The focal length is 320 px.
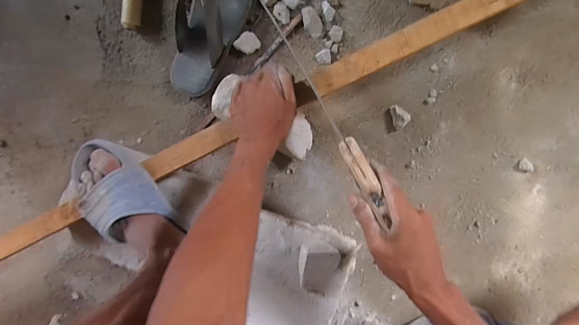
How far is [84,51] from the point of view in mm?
652

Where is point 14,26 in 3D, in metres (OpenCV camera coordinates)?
(-0.586, -0.290, 0.681)

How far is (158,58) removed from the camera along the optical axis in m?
0.636

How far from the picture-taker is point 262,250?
1.823 ft

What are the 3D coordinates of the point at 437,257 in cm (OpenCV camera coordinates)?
(16.9, 10.9, 36.2)

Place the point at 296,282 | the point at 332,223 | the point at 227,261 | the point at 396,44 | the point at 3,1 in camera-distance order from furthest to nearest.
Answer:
the point at 3,1
the point at 332,223
the point at 296,282
the point at 396,44
the point at 227,261

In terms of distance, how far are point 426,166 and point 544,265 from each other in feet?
0.919

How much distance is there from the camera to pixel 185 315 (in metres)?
0.227

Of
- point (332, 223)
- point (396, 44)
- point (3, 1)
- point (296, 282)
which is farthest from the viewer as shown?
point (3, 1)

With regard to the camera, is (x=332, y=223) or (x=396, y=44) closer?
(x=396, y=44)

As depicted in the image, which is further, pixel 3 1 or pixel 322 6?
pixel 3 1

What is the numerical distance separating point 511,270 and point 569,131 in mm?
268

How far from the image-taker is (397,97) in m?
0.576

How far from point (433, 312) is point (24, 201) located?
2.721 ft

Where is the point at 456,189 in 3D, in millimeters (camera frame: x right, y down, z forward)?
(309, 51, 586)

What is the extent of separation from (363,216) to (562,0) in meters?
0.534

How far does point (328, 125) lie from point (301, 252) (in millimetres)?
239

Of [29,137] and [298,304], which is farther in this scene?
[29,137]

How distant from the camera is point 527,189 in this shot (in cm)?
56.7

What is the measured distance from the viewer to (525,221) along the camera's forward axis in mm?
573

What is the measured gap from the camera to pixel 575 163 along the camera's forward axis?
556 millimetres

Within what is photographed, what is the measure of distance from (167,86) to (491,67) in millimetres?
606

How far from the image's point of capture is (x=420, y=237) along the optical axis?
34.8cm
